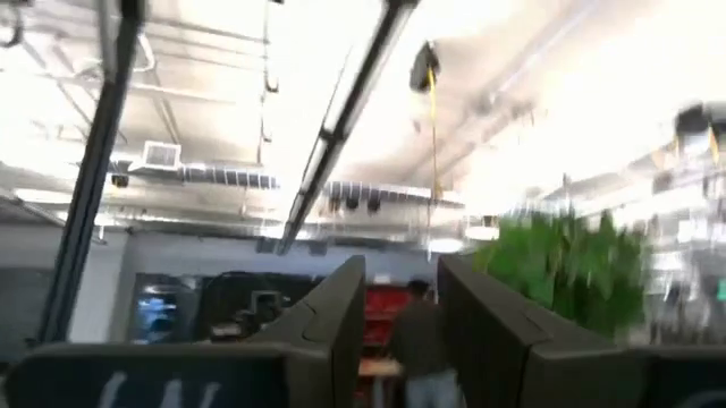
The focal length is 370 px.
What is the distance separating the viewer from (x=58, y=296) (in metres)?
0.656

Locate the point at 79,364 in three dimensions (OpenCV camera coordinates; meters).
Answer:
(-0.027, 0.015, 0.034)

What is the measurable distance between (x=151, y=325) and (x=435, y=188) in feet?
12.108

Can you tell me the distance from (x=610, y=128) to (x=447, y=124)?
1178 millimetres

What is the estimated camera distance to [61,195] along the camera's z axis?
13.187 feet

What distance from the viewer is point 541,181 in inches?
137.20

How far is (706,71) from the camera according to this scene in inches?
82.96

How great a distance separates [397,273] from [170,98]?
3.278m

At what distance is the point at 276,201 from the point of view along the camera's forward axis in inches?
170.39

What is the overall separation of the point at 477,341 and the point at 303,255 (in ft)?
16.815

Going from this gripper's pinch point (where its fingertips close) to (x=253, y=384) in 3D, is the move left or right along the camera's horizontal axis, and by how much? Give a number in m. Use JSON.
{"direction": "left", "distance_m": 0.021}

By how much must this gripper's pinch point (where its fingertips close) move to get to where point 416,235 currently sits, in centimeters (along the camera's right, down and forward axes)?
(67.7, 36.8, 472.8)

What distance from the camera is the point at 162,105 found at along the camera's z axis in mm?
2887

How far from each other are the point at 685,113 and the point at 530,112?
99.8 centimetres

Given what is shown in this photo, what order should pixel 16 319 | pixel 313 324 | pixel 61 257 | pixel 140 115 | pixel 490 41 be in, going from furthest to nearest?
pixel 16 319 > pixel 140 115 > pixel 490 41 > pixel 61 257 > pixel 313 324

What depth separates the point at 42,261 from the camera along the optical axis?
13.534ft

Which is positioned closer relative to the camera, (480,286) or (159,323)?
(480,286)

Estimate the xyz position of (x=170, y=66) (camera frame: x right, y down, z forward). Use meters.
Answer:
(-1.327, -0.955, 2.471)

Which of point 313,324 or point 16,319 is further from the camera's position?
point 16,319

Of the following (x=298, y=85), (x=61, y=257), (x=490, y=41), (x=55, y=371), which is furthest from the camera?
(x=298, y=85)

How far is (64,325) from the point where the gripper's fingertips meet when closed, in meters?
0.796

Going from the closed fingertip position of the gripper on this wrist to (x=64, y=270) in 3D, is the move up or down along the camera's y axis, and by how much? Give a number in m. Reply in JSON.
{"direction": "down", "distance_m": 0.102}

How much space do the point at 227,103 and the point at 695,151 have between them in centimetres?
352.1

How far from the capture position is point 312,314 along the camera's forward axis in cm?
6.7

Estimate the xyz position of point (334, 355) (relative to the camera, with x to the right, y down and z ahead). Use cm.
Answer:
(-0.5, 2.4, 5.8)

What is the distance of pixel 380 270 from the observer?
15.670 ft

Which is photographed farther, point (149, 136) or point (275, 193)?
point (275, 193)
